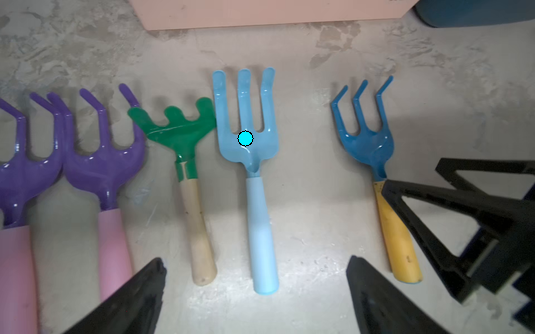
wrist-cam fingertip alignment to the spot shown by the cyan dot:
0.6 inches to the left and 0.7 inches up
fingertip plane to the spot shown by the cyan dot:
5.1 inches
